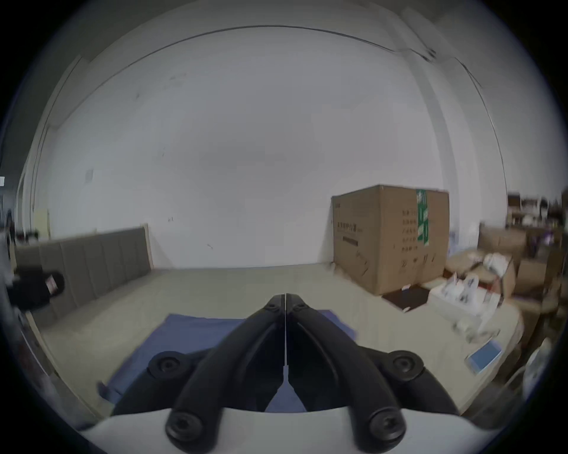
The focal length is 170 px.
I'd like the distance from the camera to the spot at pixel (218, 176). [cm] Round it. 114 cm
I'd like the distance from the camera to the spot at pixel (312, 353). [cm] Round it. 6 cm
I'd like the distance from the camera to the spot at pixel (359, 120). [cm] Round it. 117 cm
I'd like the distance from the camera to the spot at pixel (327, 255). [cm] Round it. 125 cm
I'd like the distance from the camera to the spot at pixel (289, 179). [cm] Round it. 118 cm
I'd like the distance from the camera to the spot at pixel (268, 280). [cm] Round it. 94 cm
